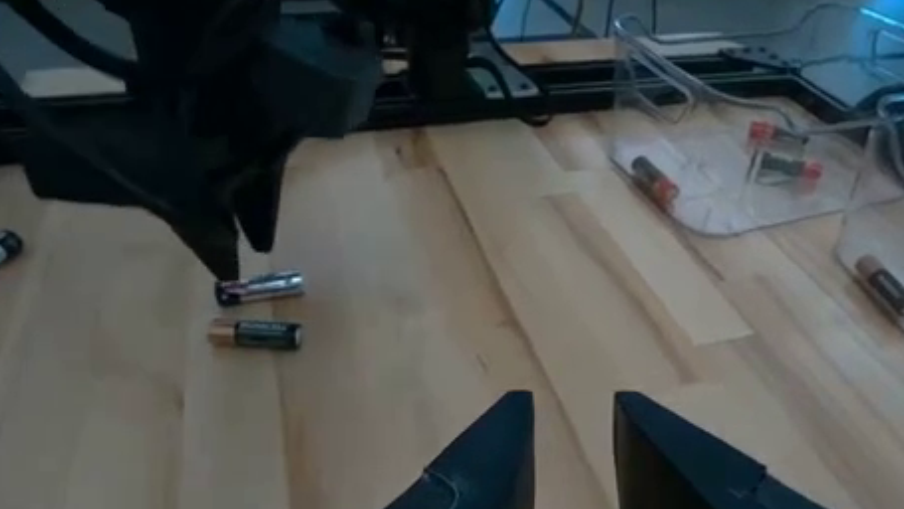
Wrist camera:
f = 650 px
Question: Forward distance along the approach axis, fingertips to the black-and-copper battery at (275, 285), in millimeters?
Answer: 266 mm

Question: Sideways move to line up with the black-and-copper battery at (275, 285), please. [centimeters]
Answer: left: 14.9 cm

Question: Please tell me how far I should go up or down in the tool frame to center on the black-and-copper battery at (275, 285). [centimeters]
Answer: down: 6.6 cm

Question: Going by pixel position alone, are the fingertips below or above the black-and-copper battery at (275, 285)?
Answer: below

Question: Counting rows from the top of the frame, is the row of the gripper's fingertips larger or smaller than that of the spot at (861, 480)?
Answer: smaller

